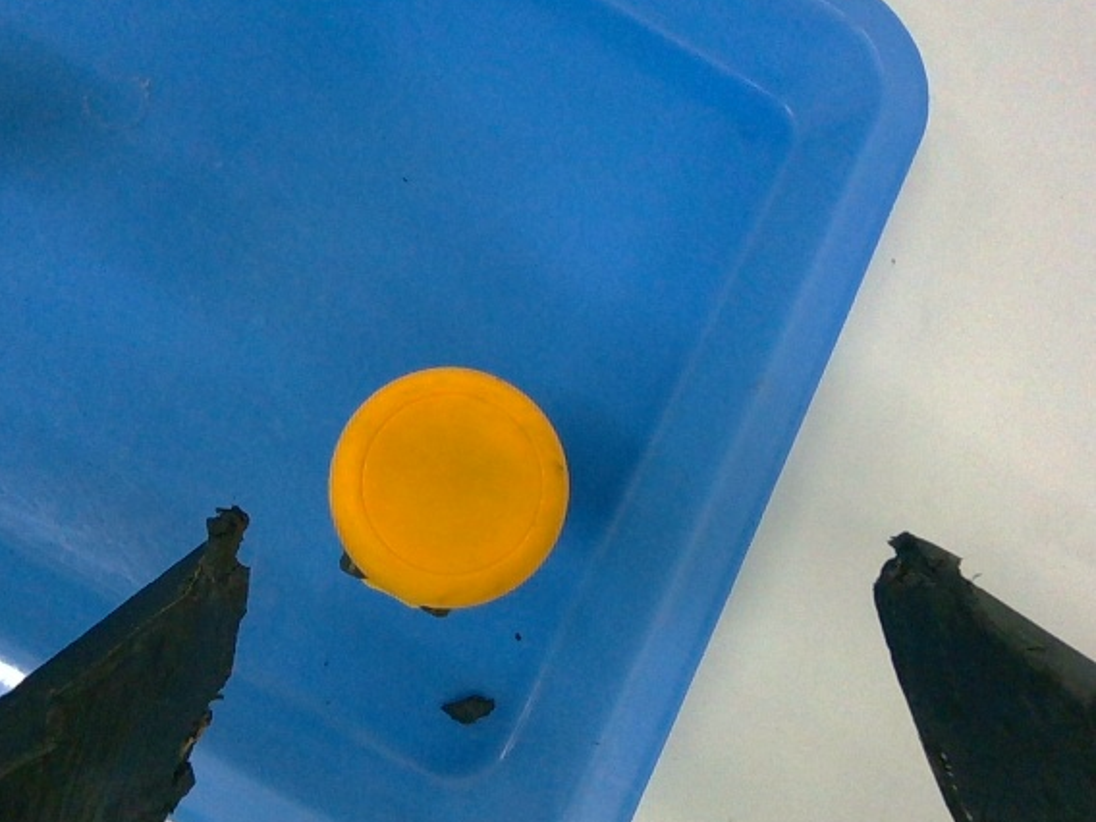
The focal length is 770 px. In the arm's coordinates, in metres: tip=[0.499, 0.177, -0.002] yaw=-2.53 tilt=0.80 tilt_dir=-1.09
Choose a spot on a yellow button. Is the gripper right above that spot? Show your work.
Yellow button: at (448, 485)
Where the gripper would land: (533, 568)
Error right in the image ≈ -0.014 m
Error up in the image ≈ 0.012 m
Image right, in the arm's axes = (cos(yaw), sin(yaw)) = (cos(-2.53), sin(-2.53)) = (-0.819, -0.574)
Image up, in the arm's axes = (-sin(yaw), cos(yaw)) = (0.574, -0.819)
Move = error right × image right + error up × image up = -0.014 × (-0.819, -0.574) + 0.012 × (0.574, -0.819) = (0.018, -0.002) m
Target = tip + move = (0.499, 0.177) + (0.018, -0.002) = (0.517, 0.175) m
Distance to move = √(0.018² + (-0.002)²) = 0.018 m
Lined up (within 0.02 m)? 0.018 < 0.02, so yes
